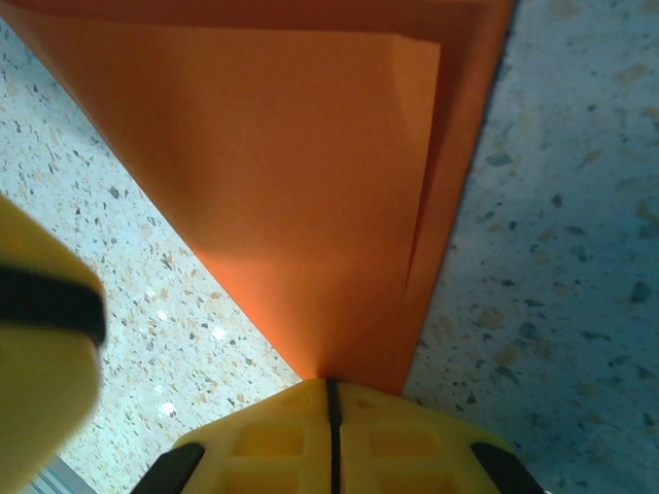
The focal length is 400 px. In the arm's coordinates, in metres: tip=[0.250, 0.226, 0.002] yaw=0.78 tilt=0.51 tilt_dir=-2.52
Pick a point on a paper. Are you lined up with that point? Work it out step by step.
Paper: at (309, 175)
Where the gripper would land: (337, 400)
Gap right in the picture ≈ -0.002 m
Gap up in the picture ≈ 0.052 m
Picture right, in the arm's axes = (cos(yaw), sin(yaw)) = (cos(0.78), sin(0.78)) = (0.711, 0.703)
Picture up, in the arm's axes = (-sin(yaw), cos(yaw)) = (-0.703, 0.711)
Move = gap right × picture right + gap up × picture up = -0.002 × (0.711, 0.703) + 0.052 × (-0.703, 0.711) = (-0.038, 0.036) m
New position = tip + move = (0.250, 0.226) + (-0.038, 0.036) = (0.212, 0.262) m
Length of the move = √((-0.038)² + 0.036²) = 0.052 m
Lined up (within 0.02 m)? 0.052 ≥ 0.02, so no
